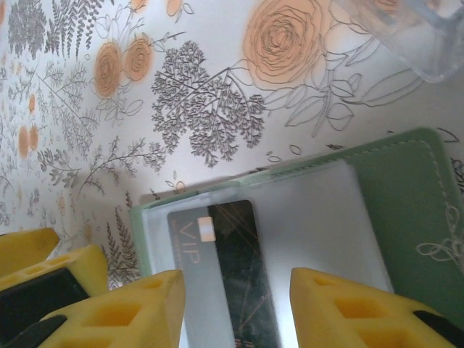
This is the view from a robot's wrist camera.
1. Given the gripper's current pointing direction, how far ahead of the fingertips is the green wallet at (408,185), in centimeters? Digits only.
0.6
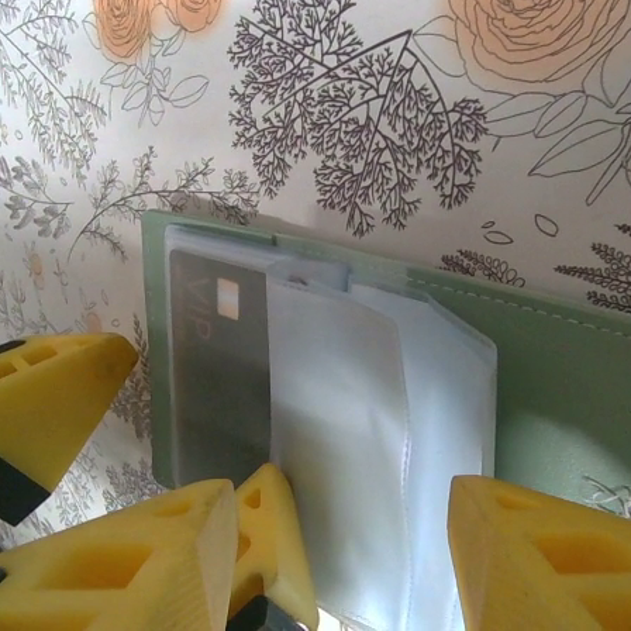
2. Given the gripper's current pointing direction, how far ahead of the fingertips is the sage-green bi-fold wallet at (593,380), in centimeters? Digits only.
1.9
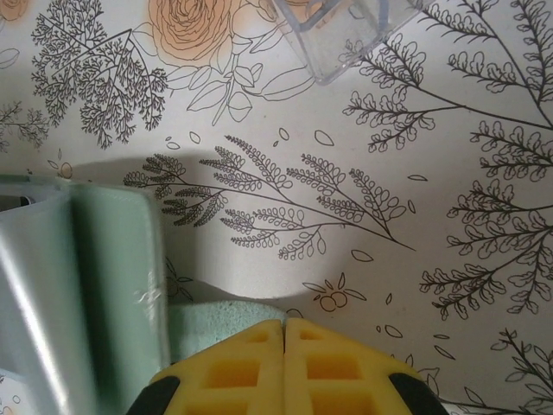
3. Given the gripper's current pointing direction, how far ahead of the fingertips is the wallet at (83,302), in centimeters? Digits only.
2.2
